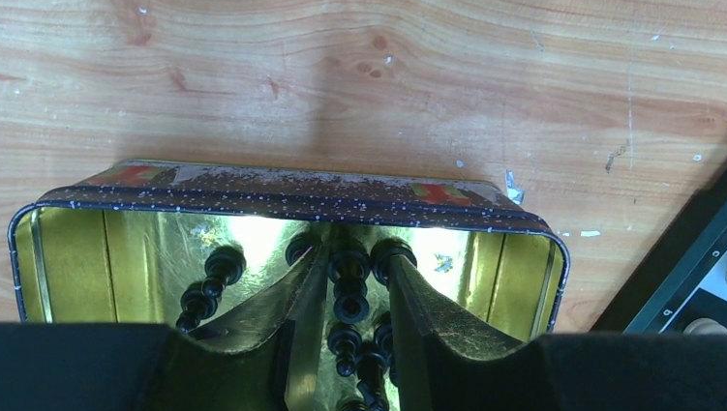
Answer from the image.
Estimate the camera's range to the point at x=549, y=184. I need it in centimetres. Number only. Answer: 18
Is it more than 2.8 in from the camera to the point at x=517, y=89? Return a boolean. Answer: True
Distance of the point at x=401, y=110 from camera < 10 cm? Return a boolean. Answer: False
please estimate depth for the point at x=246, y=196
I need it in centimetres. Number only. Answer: 13
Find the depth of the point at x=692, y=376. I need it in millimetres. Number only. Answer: 32
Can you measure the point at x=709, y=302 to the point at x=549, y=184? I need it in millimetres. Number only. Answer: 89
